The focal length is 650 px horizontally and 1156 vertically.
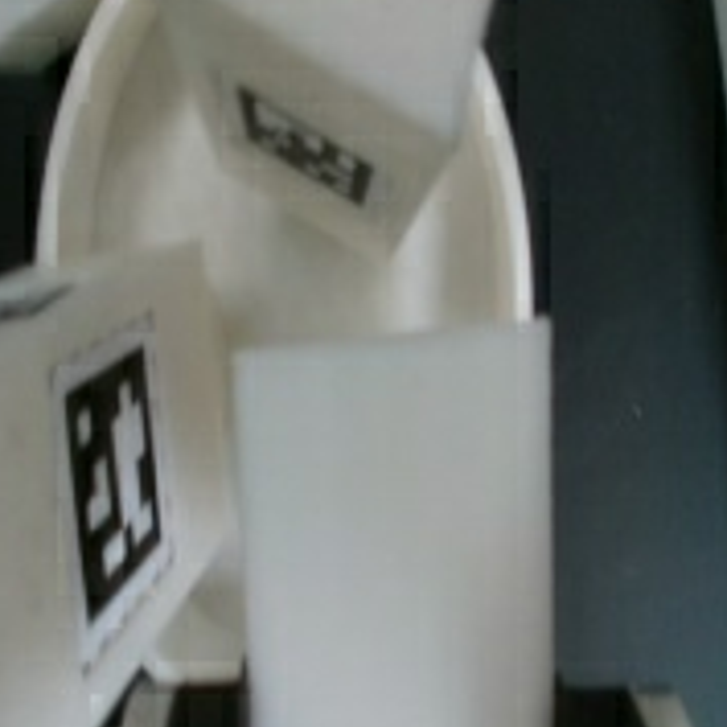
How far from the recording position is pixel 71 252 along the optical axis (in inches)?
5.57

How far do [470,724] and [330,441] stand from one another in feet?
0.087

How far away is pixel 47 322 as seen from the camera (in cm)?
8.9

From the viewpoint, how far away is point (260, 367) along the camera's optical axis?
7.8 centimetres

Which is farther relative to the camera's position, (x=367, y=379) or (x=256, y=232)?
(x=256, y=232)

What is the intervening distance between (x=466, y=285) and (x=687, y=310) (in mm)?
60

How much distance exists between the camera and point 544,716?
0.265ft

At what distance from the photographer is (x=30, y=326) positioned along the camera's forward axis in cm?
8.6

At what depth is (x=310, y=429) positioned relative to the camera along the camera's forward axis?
79mm

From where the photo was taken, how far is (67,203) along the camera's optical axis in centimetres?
14.0

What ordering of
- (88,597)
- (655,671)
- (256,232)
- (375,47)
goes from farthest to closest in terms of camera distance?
(655,671)
(256,232)
(88,597)
(375,47)

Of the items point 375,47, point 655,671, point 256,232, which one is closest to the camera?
point 375,47

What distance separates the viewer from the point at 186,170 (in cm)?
15.5

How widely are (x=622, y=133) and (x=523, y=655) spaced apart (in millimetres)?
105

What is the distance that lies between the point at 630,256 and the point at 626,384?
0.061 feet

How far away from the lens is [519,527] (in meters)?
0.079

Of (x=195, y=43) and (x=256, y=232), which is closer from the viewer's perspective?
(x=195, y=43)

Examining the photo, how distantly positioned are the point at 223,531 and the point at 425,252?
0.199 feet

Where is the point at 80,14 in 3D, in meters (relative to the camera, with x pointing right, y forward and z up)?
(-0.061, 0.141, 0.042)

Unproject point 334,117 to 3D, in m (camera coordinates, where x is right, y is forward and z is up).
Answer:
(-0.004, 0.081, 0.017)

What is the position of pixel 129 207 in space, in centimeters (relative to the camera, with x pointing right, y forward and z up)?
(-5.6, 15.7, 2.1)

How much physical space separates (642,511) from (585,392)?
0.025 meters

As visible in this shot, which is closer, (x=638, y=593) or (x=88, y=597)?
(x=88, y=597)
